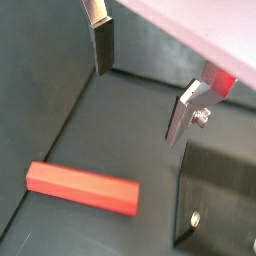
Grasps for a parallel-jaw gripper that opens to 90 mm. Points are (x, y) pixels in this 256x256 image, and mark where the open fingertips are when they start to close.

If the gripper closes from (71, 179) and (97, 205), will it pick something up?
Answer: No

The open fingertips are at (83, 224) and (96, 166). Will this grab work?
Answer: Yes

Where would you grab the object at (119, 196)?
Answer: [[77, 216], [89, 170]]

